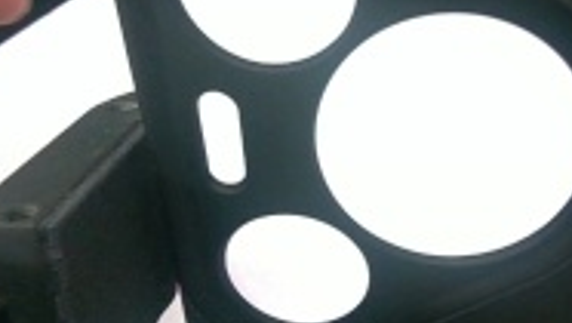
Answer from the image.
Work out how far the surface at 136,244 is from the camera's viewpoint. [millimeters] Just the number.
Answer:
85
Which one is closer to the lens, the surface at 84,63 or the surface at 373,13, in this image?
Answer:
surface at 373,13
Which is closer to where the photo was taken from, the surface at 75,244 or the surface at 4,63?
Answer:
surface at 75,244
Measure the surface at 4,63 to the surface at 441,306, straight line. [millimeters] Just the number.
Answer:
441
